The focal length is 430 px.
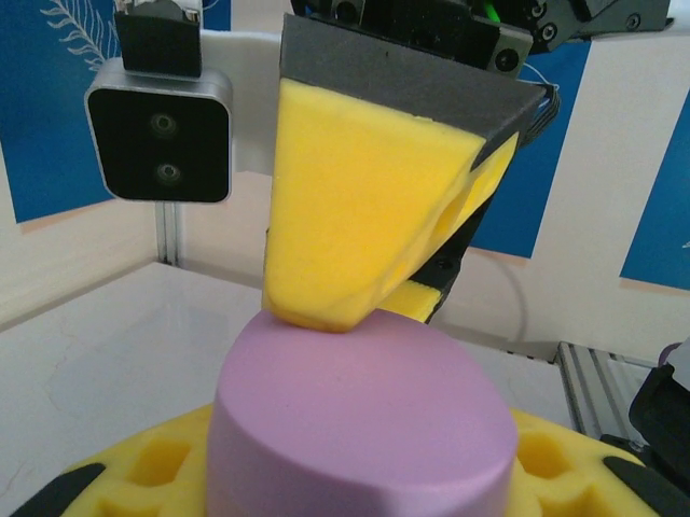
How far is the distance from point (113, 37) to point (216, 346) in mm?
499

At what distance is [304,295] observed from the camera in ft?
0.22

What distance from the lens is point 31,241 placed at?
1.909 feet

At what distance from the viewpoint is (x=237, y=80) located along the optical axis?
0.14m

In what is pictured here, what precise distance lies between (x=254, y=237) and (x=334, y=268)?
0.75 m

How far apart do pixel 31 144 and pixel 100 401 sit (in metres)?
0.36

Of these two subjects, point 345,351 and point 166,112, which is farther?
point 166,112

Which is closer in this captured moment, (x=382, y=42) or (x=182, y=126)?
(x=382, y=42)

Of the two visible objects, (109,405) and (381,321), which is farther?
(109,405)

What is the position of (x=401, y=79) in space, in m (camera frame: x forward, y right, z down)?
(0.075, 0.010, -0.031)

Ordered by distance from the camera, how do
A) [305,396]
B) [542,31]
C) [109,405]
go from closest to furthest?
[305,396] < [542,31] < [109,405]

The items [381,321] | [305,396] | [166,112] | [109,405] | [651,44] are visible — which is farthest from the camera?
[651,44]

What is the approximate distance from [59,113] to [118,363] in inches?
14.20

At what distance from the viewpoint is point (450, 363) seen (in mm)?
67

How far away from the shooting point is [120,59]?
0.428ft

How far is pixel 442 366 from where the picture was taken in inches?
2.60

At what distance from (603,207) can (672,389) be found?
32.7 centimetres

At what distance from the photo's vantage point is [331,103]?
65 mm

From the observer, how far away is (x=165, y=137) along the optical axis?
0.13 m

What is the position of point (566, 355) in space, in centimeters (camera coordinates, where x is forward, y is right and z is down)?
(63.5, 33.2, 15.1)

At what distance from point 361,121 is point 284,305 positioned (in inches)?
1.21

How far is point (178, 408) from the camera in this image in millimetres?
451

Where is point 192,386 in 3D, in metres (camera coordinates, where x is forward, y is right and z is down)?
(0.488, -0.178, 0.150)
